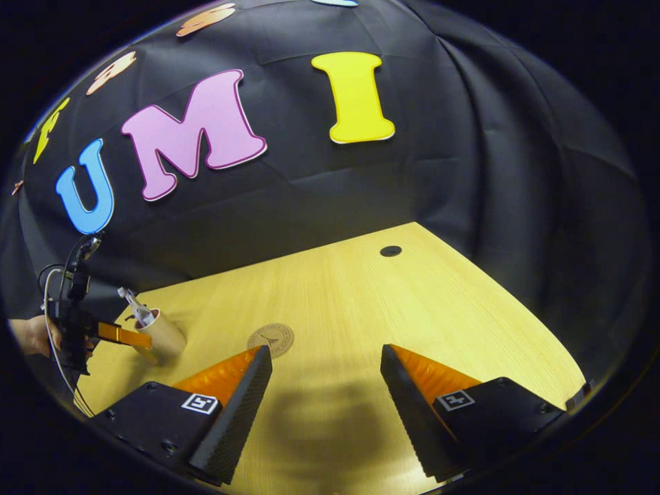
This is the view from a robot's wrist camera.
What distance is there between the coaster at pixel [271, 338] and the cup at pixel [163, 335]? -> 22.4 cm.
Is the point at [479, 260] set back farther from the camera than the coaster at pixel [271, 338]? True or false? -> True.
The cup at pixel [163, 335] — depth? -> 30.8 cm.
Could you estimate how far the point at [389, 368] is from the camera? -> 11.9 cm.
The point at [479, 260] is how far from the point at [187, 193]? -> 88.3 cm.
